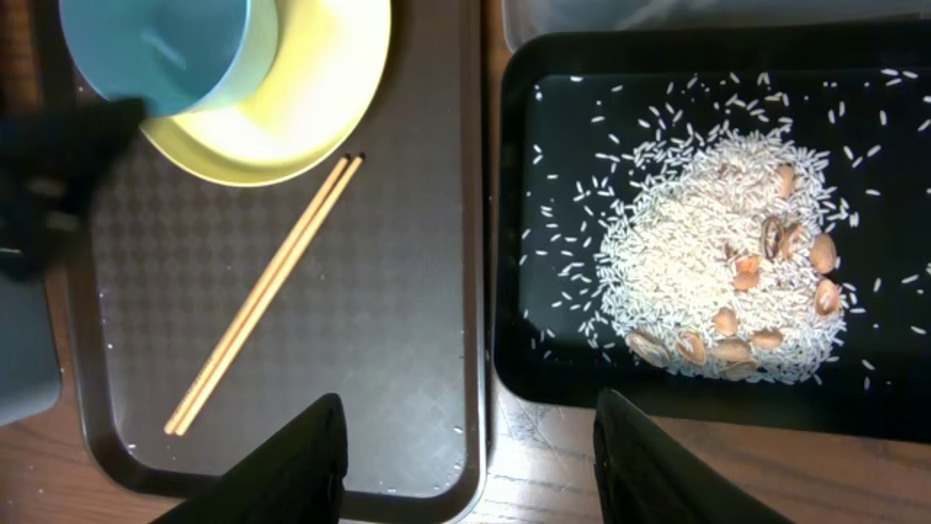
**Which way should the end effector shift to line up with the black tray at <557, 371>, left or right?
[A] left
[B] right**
B

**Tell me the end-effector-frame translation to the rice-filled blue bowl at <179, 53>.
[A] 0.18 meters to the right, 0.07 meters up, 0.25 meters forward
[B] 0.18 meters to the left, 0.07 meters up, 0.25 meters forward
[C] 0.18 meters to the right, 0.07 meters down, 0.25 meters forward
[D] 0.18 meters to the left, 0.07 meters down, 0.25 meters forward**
B

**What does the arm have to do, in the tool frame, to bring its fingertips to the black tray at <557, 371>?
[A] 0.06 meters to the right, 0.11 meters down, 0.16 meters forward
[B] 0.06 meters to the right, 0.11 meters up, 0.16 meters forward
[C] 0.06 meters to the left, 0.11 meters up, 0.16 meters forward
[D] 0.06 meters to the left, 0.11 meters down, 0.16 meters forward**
A

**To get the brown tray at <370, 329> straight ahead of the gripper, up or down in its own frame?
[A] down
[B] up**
A

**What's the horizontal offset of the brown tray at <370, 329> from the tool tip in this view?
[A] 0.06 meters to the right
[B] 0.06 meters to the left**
B

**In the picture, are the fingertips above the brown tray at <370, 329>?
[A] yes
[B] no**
B

